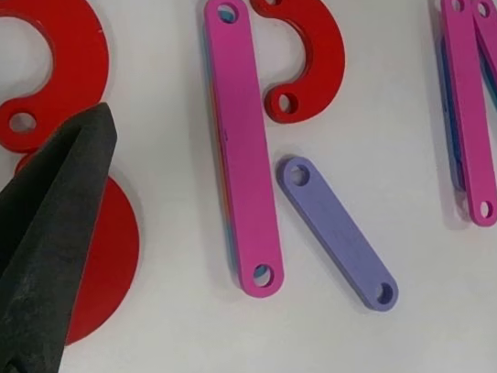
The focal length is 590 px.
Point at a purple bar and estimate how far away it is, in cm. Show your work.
Location: (339, 231)
Opposite edges: (283, 157), (391, 308)
Size in the image = √((391 - 283)² + (308 - 157)²) = 186 px
True size ≈ 9.0 cm
Distance = focal length × true size / size in the image = 590 × 9.0 / 186 = 28.5 cm
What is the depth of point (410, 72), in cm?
31.8
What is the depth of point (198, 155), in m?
0.254
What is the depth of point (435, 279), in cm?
30.8
